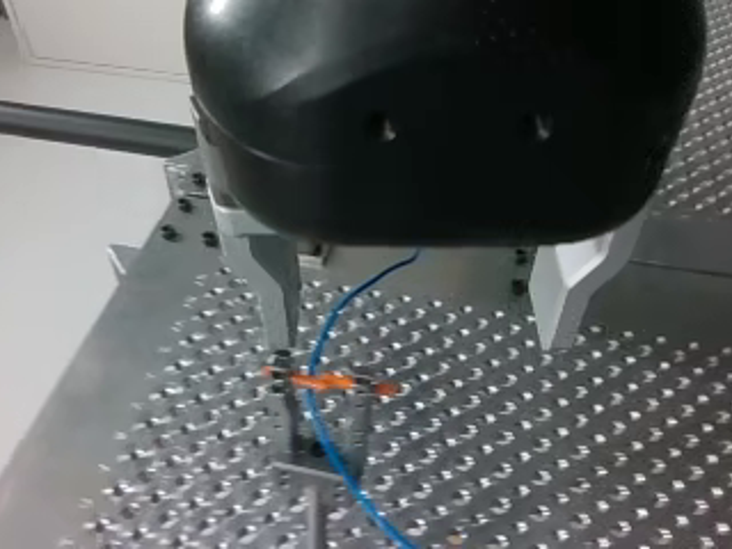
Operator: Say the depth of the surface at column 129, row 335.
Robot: 0.419 m.
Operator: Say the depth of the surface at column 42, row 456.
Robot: 0.361 m.
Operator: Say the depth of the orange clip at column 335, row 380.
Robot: 0.200 m.
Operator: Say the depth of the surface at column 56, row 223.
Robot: 1.512 m.
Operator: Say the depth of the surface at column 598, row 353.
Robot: 0.422 m.
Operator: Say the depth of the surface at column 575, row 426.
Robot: 0.384 m.
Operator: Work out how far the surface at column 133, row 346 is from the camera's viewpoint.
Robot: 0.414 m.
